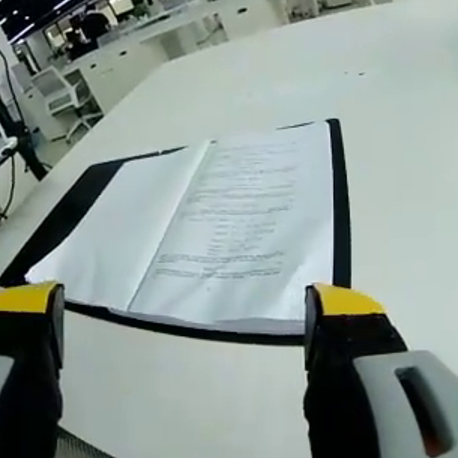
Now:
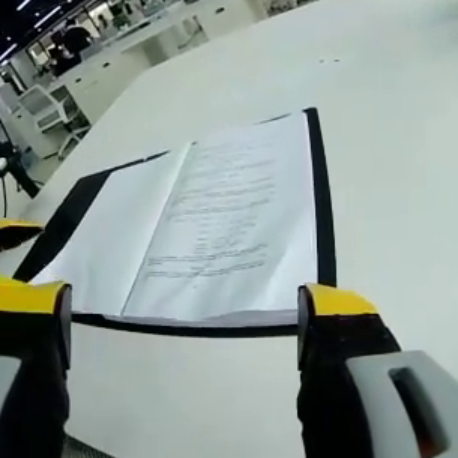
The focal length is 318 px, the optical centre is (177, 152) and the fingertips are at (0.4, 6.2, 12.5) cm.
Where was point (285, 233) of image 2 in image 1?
[303, 243]
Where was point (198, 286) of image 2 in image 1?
[211, 288]
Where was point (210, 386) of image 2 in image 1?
[217, 391]
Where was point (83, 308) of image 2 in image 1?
[87, 300]
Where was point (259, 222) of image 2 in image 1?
[276, 229]
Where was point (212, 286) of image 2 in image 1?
[225, 289]
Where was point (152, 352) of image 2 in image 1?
[158, 350]
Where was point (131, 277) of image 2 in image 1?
[140, 272]
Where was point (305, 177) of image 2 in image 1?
[325, 188]
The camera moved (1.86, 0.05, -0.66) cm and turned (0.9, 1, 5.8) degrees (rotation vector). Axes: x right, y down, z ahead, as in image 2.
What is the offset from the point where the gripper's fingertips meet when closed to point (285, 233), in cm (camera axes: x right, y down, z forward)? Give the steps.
Same point in image 1: (303, 243)
Lens distortion: too large to triangulate
Estimated depth ≈ 26.4 cm
Right of the camera ≈ 9.6 cm
Down from the camera ≈ 7.2 cm
From the fingertips = (right, down, depth) - fingertips = (9.6, 7.2, 26.4) - (0.4, 6.2, 12.5) = (9.2, 1.0, 13.9) cm
Would the fingertips close on that exact spot? no
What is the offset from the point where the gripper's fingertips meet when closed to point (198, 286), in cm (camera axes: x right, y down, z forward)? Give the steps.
Same point in image 1: (211, 288)
Lens distortion: too large to triangulate
Estimated depth ≈ 26.8 cm
Right of the camera ≈ 1.9 cm
Down from the camera ≈ 12.0 cm
From the fingertips = (right, down, depth) - fingertips = (1.9, 12.0, 26.8) - (0.4, 6.2, 12.5) = (1.5, 5.8, 14.3) cm
Would the fingertips close on that exact spot? no
